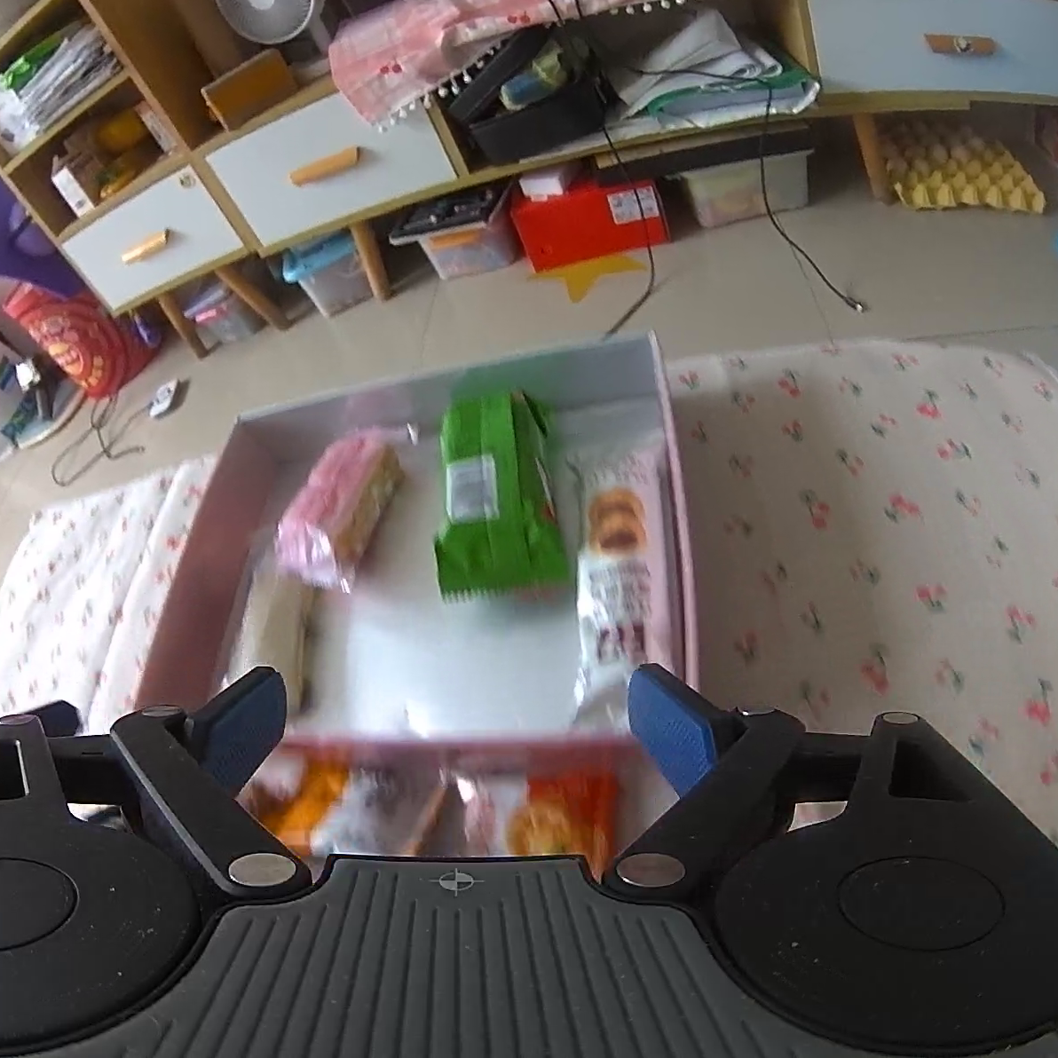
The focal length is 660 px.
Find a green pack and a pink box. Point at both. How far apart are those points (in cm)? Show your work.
Green pack: pixel (499, 542), depth ≈ 27.1 cm
Pink box: pixel (410, 667), depth ≈ 29.7 cm
Offset in the image plane ≈ 7.0 cm
Depth offset = 29.7 - 27.1 = 2.6 cm
Total distance = √(offset in the image plane² + depth offset²) = √(7.0² + 2.6²) = 7.5 cm
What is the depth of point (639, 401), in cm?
33.6
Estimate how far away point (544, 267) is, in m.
0.997
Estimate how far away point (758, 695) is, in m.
0.231
